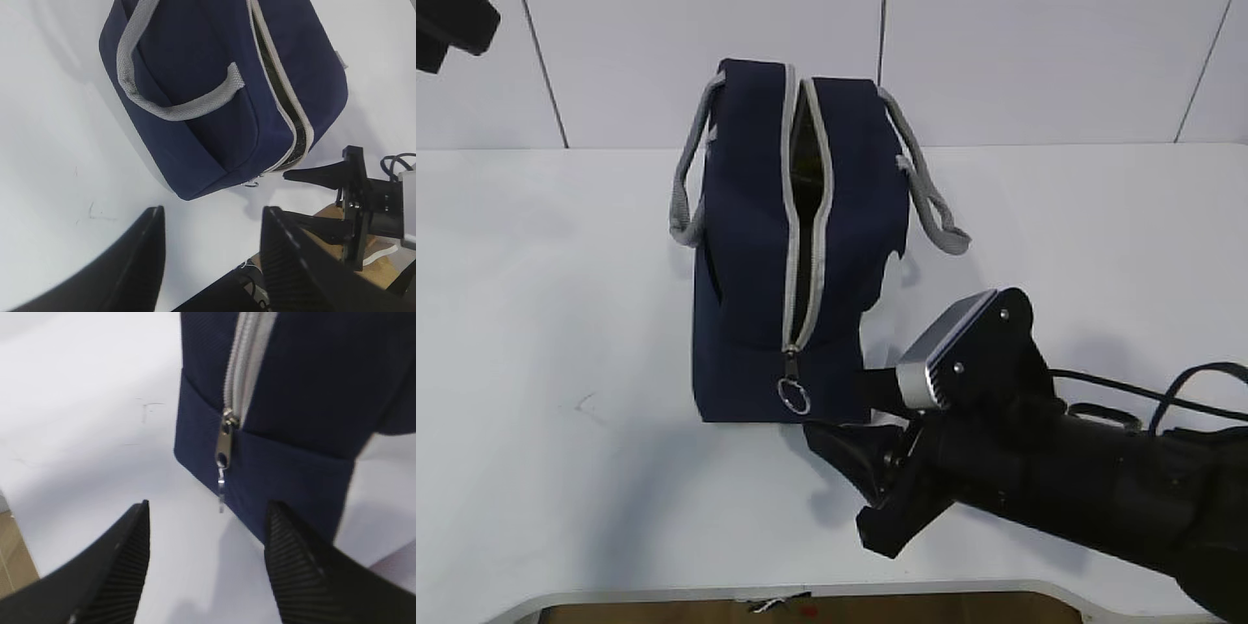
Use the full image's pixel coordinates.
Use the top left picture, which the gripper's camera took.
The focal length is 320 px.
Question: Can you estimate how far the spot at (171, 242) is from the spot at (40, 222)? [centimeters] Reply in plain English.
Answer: The direct distance between the spot at (40, 222) and the spot at (171, 242) works out to 13.7 centimeters.

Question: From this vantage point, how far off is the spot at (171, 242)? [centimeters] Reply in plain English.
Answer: The camera sees the spot at (171, 242) at a depth of 36.4 centimeters.

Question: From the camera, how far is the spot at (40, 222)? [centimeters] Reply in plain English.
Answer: The distance from the camera to the spot at (40, 222) is 30.2 centimeters.

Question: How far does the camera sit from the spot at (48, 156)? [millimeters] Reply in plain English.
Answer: The distance from the camera to the spot at (48, 156) is 313 millimeters.

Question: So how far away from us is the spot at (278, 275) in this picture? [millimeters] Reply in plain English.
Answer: From the lens, the spot at (278, 275) is about 97 millimeters away.

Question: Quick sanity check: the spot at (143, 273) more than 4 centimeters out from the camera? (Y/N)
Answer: Y

